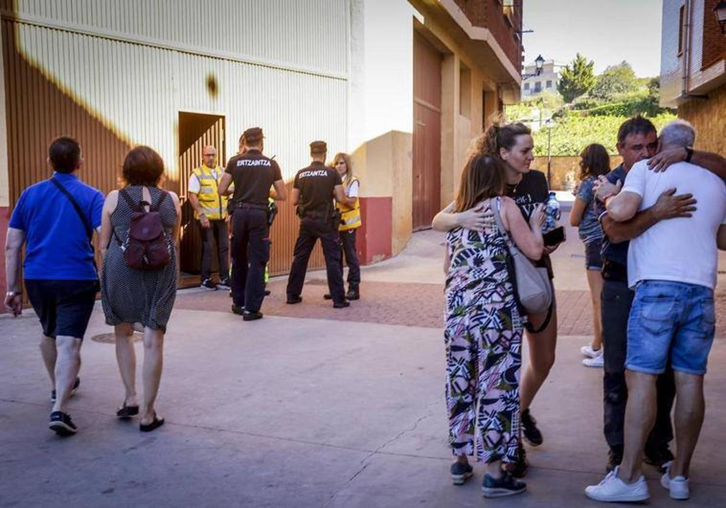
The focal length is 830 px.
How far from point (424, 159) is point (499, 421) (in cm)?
1480

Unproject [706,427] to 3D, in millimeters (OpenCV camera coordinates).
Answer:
(2054, 1037, 4945)

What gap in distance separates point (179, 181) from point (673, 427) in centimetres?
805

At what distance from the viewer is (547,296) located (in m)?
3.90

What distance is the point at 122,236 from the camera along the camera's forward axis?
502 centimetres

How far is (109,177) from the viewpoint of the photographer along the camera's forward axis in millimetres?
10344

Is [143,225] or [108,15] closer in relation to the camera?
[143,225]

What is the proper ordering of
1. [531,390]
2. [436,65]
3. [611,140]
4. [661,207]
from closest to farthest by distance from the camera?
1. [661,207]
2. [531,390]
3. [436,65]
4. [611,140]

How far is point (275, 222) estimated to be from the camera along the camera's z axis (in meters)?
12.6

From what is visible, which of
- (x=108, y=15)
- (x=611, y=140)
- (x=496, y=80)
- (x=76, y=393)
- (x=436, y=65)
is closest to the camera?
(x=76, y=393)

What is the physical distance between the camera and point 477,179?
4.01 metres

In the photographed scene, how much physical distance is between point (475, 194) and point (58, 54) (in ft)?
23.9

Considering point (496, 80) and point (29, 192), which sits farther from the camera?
point (496, 80)

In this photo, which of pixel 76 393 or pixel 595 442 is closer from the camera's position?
pixel 595 442

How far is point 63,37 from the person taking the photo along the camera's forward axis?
9.73 m

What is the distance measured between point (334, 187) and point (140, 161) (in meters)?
4.77

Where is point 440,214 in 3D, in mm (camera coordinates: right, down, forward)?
(391, -201, 4195)

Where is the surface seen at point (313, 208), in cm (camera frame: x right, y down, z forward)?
(-59, -54, 972)

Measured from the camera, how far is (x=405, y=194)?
15.6 metres

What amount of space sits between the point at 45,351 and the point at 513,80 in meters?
24.2

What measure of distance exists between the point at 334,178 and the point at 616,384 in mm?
6044

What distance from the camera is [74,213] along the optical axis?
5.18 meters

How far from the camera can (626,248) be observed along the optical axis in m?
4.12
